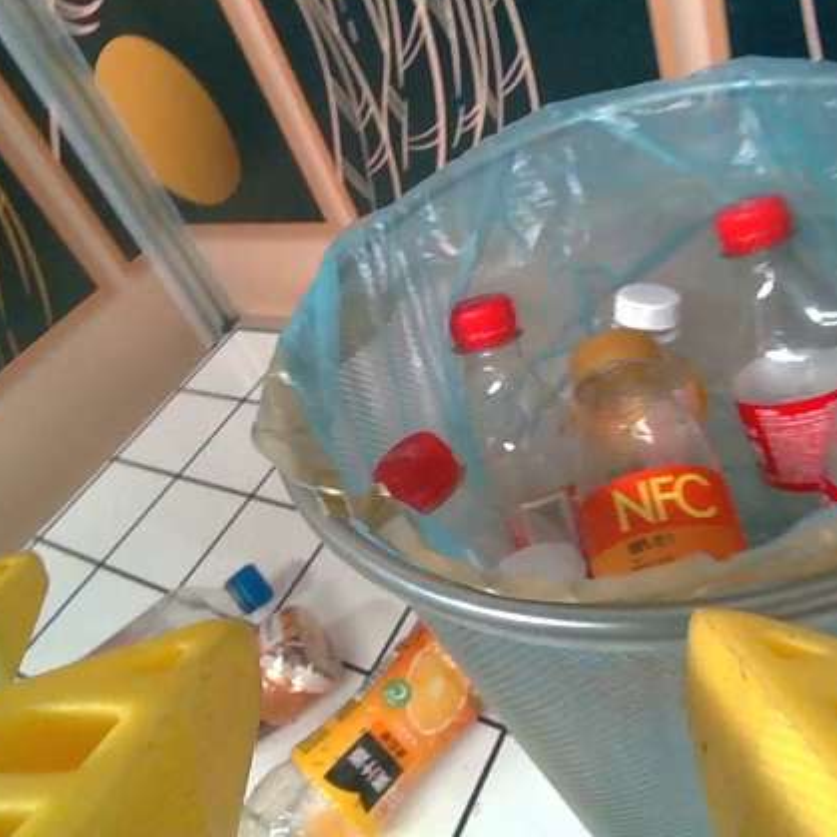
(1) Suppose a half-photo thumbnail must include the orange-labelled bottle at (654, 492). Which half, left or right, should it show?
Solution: right
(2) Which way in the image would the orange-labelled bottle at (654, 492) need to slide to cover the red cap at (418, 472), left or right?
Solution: left
